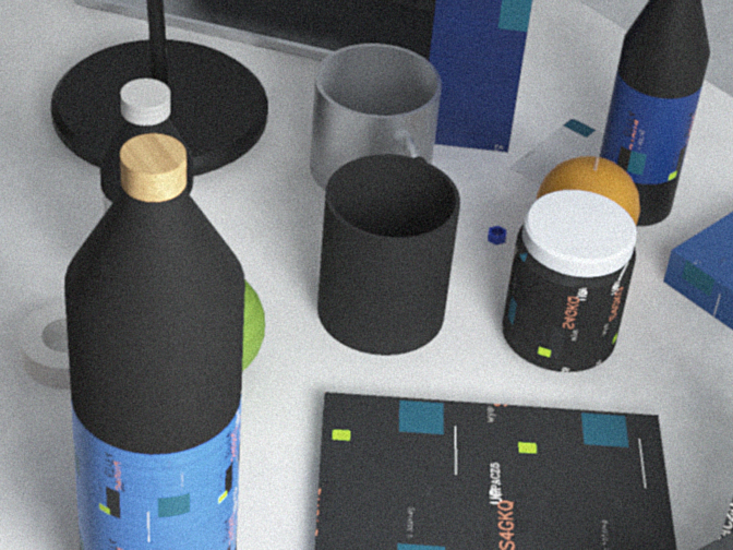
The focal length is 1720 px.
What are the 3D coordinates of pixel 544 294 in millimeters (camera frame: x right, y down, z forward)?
(113, 12, 1095)

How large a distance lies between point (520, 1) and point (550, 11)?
247 millimetres

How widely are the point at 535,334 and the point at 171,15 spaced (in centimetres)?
46.0

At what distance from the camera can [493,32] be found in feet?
4.08

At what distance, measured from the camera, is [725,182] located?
4.283ft

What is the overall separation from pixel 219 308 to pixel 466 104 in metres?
0.51

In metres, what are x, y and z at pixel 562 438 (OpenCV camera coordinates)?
(0.122, 0.102, 1.079)

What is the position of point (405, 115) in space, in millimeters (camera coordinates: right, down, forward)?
(27, -112, 1207)

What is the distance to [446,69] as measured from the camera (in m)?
1.27

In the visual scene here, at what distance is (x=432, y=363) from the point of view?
3.737ft

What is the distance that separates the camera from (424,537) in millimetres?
1012

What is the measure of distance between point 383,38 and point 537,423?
0.43 meters

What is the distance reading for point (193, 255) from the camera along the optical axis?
31.64 inches

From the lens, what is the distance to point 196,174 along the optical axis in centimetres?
125.9

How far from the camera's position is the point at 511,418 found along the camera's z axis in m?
1.09

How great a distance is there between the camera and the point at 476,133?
1.30m

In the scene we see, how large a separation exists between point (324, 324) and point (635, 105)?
0.868 feet
